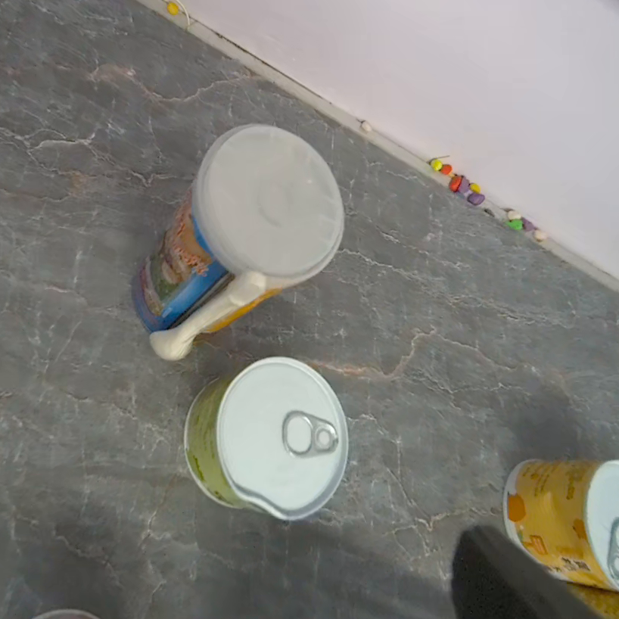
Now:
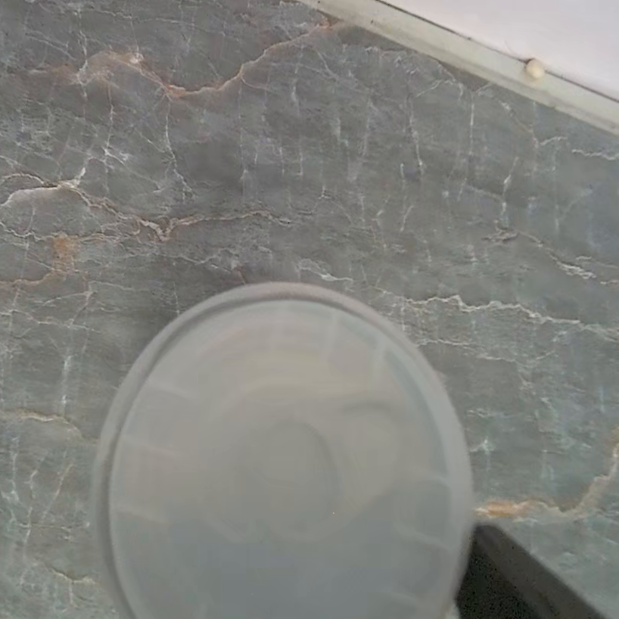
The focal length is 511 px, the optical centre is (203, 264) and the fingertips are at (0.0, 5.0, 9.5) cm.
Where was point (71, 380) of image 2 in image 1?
[80, 267]
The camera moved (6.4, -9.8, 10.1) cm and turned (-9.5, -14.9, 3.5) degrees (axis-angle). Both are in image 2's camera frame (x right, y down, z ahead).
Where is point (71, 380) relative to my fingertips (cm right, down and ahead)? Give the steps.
Match in image 1: (80, 267)
Lens distortion: small
Corrected for the turn = (80, 267) rotated by (9.5, 14.9, -3.5) degrees = (213, 186)
Disparity in y = 186 - 380 = -194 px
Pixels from centre = 186 - 264 = -78 px
Depth = (focal length × move down - pixels from centre × move ahead) / disparity = (511 × (-9.8) - (-78) × 10.1) / (-194) = (-5007.8 - (-787.8)) / (-194) = -4220 / (-194) = 21.8 cm
Right of the camera ≈ -5.6 cm
Down from the camera ≈ 4.6 cm
From the fingertips = (right, down, depth) - fingertips = (-5.6, 4.6, 21.8) - (0.0, 5.0, 9.5) = (-5.6, -0.4, 12.3) cm
Between the fingers? no
